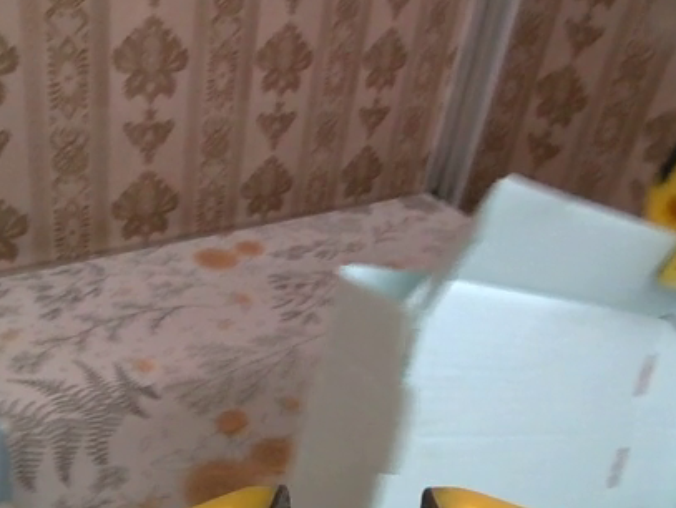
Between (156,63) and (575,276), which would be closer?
(575,276)

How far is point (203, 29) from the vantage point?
572mm

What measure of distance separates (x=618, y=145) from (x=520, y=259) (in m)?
0.571

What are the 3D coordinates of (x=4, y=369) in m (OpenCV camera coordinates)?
(-0.220, 0.076, 0.424)

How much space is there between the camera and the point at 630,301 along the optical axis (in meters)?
0.260

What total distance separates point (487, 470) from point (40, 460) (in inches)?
10.28

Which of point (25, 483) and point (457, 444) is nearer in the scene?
point (457, 444)

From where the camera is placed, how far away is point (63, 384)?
42.1 cm

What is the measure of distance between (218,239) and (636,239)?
18.04 inches

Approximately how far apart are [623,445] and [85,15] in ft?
1.551

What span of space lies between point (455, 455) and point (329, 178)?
560 millimetres

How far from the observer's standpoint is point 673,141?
667 mm

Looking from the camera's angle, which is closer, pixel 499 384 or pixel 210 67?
pixel 499 384

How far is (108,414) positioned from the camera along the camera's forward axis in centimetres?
40.6

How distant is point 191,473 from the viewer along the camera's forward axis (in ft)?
1.234

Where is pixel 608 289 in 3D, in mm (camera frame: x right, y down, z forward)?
(105, 14, 248)

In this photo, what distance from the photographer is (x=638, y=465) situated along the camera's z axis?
0.292 m

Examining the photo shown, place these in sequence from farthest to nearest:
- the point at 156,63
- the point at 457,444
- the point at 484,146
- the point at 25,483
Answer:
the point at 484,146 > the point at 156,63 > the point at 25,483 > the point at 457,444

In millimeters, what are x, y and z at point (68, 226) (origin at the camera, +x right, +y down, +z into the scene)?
(-238, -24, 574)

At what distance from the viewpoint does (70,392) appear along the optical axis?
1.365ft

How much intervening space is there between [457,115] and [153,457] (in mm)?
608

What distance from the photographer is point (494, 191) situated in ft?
0.606

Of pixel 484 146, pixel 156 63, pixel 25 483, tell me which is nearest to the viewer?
pixel 25 483
